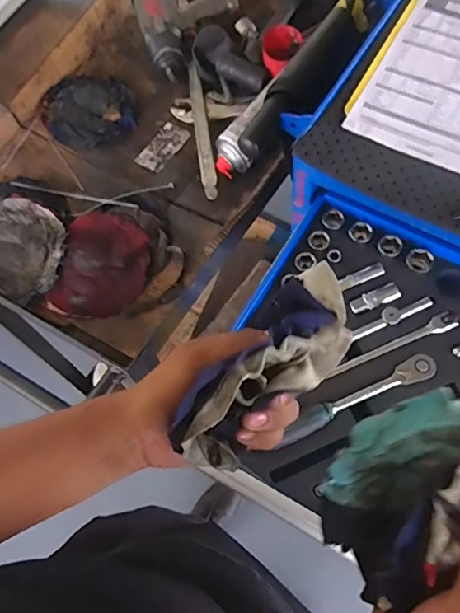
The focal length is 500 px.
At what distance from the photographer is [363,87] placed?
697mm

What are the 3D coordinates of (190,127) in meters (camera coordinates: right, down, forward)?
(-0.064, -0.298, 0.915)

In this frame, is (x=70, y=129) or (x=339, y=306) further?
(x=70, y=129)

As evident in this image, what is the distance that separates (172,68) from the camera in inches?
36.47

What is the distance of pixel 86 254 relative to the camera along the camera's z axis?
0.79m

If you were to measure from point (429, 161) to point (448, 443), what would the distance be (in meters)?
0.45

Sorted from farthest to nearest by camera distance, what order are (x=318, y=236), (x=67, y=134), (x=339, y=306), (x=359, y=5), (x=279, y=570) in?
(x=279, y=570) → (x=67, y=134) → (x=359, y=5) → (x=318, y=236) → (x=339, y=306)

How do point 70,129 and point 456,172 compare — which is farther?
point 70,129

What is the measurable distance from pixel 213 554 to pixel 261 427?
0.24 meters

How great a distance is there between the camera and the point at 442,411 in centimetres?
30.3

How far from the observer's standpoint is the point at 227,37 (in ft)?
2.98

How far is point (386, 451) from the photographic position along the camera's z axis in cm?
30.2

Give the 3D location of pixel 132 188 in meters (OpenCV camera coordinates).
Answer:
(-0.156, -0.185, 0.862)

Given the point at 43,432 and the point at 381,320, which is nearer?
the point at 43,432

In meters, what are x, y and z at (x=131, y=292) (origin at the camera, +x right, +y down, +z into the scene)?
(-0.146, -0.016, 0.776)

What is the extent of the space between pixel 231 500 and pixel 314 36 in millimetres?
1077

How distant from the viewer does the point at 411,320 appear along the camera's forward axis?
0.63 metres

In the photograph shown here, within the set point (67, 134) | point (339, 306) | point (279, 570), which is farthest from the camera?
point (279, 570)

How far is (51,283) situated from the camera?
776 mm

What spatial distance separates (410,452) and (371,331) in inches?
13.67

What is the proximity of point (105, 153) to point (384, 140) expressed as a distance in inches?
18.27

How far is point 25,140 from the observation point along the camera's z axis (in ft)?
3.02

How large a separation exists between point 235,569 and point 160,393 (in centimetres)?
25.3
